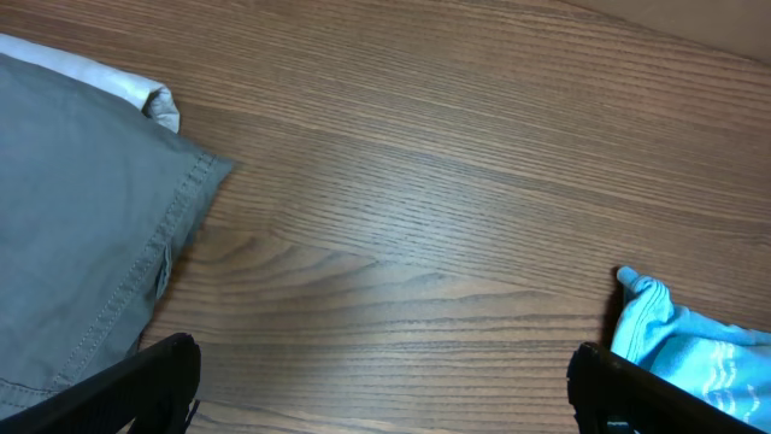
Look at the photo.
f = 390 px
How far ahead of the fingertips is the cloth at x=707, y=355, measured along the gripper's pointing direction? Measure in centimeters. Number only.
16.0
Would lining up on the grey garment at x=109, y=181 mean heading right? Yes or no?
No.
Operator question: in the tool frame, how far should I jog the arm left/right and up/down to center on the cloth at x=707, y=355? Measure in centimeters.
25.7 right, 16.2 down
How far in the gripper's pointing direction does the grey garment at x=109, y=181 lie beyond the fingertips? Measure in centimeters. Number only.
13.2
